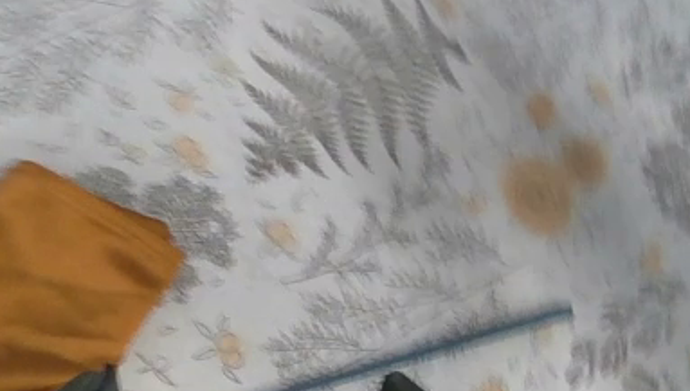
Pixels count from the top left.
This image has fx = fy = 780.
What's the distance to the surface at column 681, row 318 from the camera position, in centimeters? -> 44.9 centimeters.
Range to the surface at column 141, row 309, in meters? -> 0.313 meters.
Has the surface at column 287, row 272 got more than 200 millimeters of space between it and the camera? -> Yep.
